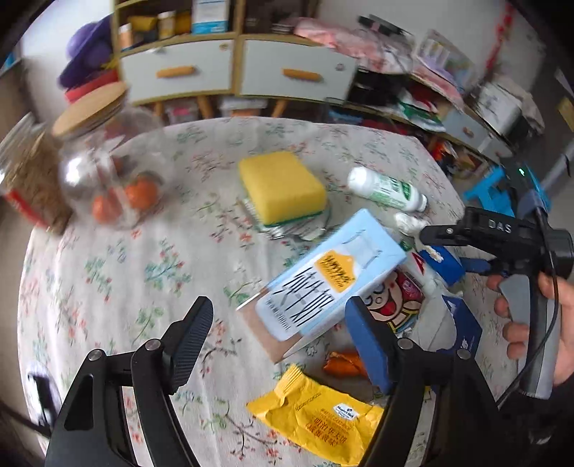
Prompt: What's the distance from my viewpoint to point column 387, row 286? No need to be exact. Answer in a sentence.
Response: Point column 387, row 286 has a depth from the camera of 17 cm.

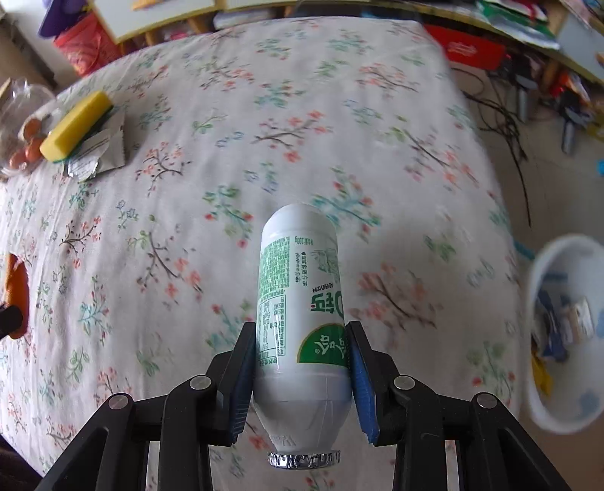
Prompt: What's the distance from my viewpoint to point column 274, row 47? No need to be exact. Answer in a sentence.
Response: Point column 274, row 47 has a depth from the camera of 25 cm.

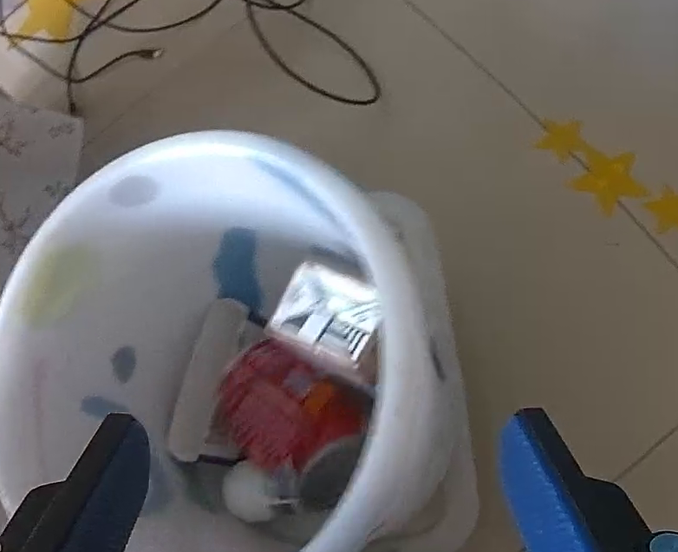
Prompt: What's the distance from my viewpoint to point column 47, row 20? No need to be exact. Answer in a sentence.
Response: Point column 47, row 20 has a depth from the camera of 70 cm.

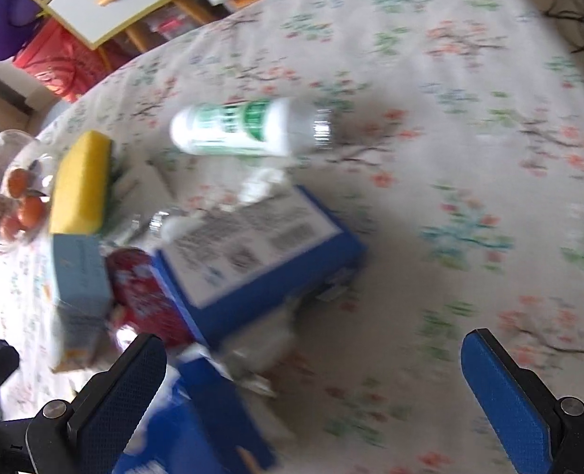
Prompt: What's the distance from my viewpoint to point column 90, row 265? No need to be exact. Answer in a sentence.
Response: Point column 90, row 265 has a depth from the camera of 17 cm.

